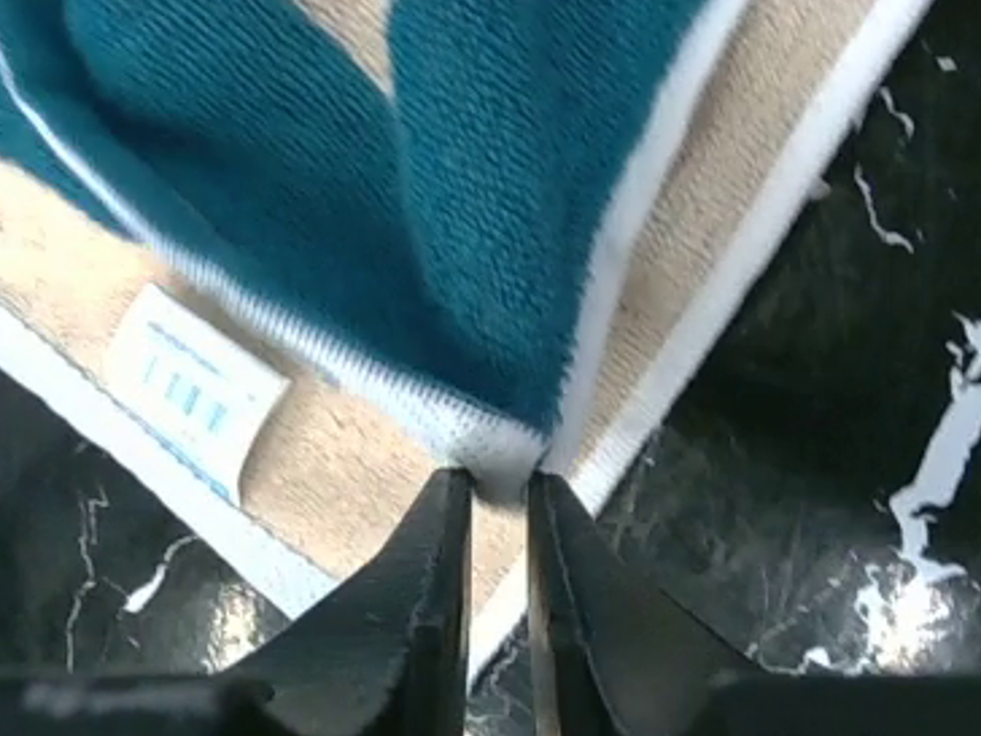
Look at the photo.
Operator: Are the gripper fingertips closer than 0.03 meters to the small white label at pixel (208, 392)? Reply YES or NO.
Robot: NO
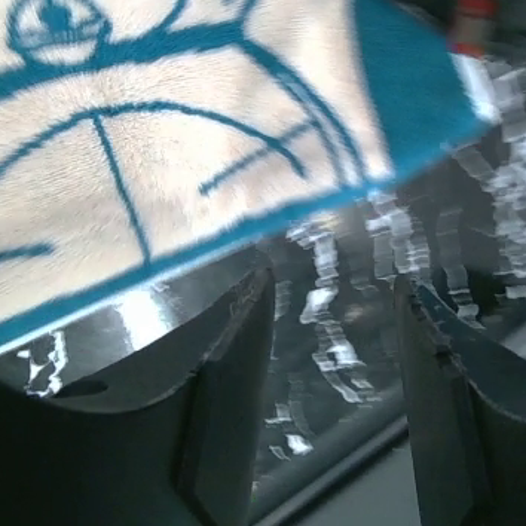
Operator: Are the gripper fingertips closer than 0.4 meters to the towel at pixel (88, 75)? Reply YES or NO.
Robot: YES
